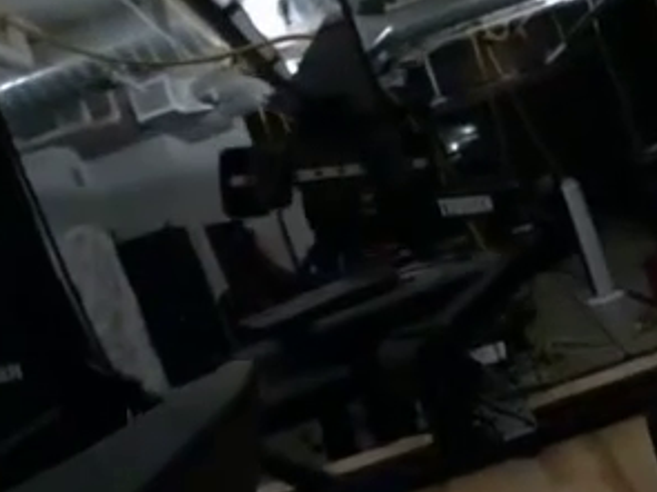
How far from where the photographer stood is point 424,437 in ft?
2.72

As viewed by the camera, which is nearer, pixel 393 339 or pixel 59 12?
pixel 393 339

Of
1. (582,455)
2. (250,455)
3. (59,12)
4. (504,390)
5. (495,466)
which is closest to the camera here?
(250,455)

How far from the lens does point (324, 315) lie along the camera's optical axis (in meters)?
1.28

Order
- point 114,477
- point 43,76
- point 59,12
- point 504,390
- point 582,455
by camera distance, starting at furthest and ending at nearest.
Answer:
point 43,76, point 59,12, point 504,390, point 582,455, point 114,477

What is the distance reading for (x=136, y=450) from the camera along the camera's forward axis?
0.255 ft

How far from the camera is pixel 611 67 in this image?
4891 mm

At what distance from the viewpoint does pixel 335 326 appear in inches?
49.29

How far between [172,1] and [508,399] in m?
4.36

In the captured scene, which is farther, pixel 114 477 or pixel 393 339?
pixel 393 339

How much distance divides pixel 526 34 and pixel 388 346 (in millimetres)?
4830

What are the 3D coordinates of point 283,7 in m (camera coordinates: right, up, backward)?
(-0.280, 1.567, -4.878)

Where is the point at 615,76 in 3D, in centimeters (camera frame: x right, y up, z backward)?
(198.1, 116.5, -485.8)

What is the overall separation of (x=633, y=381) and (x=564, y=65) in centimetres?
463.1

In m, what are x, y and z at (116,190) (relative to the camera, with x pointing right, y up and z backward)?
(-1.450, 0.381, -5.211)

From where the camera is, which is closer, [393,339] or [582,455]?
[582,455]

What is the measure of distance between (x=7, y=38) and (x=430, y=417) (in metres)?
4.50

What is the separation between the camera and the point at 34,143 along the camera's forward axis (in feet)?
16.84

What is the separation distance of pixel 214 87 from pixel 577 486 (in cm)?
490.4

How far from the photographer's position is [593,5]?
16.536 feet

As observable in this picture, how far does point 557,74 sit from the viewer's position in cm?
497.6

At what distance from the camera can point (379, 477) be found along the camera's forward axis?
70.0cm

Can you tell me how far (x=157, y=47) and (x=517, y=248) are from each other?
14.573 ft
